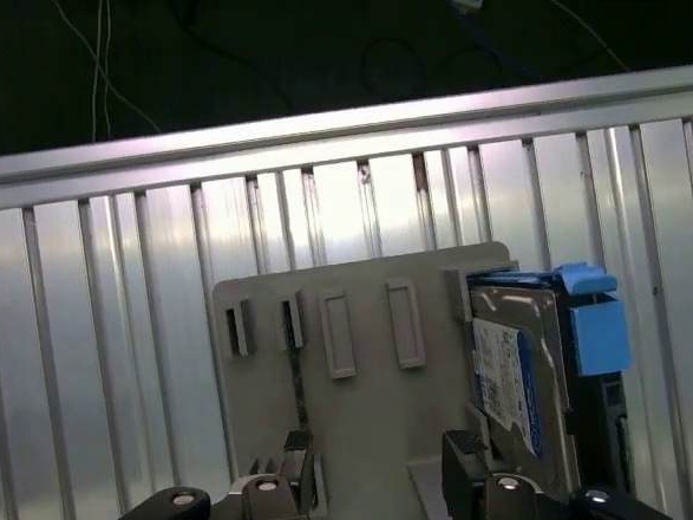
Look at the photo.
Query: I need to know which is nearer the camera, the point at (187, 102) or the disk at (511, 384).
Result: The disk at (511, 384).
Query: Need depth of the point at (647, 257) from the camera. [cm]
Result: About 33.7 cm.
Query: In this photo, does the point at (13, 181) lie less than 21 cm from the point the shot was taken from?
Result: No.
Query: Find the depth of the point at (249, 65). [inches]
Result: About 46.2 in.
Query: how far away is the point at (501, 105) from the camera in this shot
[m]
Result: About 0.334 m.
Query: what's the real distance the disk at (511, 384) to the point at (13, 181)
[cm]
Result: About 35.6 cm.
